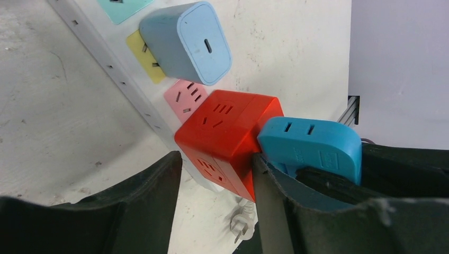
For someone standing behind the camera and facing the same way, is the red adapter located at (215, 137) to their left or right of the plug located at (303, 143)?
=> Left.
If the socket located at (186, 94) were moved slightly leftward in the frame, would it get farther from the plug located at (303, 143) in the image?
=> Yes.
Suppose the plug located at (303, 143) and the socket located at (186, 94) were shifted, keeping their distances from the camera, so it looked straight through both. Which would be in front, the plug located at (303, 143) or the socket located at (186, 94)?
=> The plug.
Suppose a lens blur is added that grows stronger with distance from the camera. Which of the plug located at (303, 143) or the socket located at (186, 94) would be more blurred?
=> The socket.
Working up from the photo's lower edge, would the socket located at (186, 94) be met sooner than the plug located at (303, 143)?
=> No.
